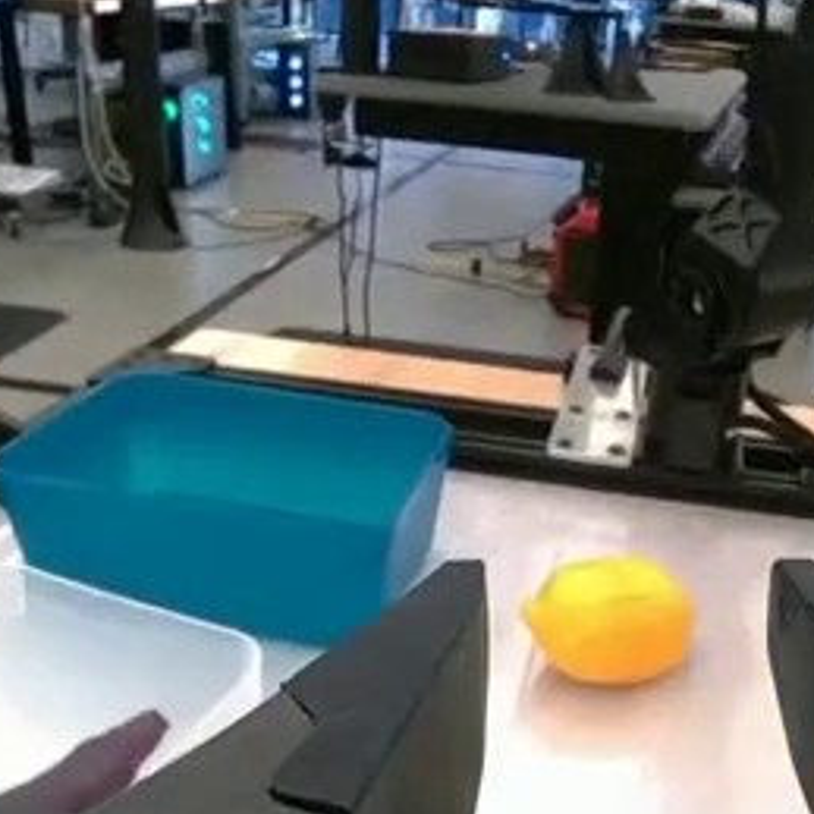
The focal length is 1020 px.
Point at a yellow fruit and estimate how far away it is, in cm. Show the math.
Position in the image: (611, 608)
Opposite edges: (526, 620), (693, 620)
Size in pixels = 693 - 526 = 167 px
Physical size ≈ 7.1 cm
Distance from the camera = focal length × physical size / size in pixels = 1020 × 7.1 / 167 = 43.4 cm
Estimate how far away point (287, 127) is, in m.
5.35
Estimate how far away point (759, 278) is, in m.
0.51
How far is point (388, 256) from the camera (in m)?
3.77
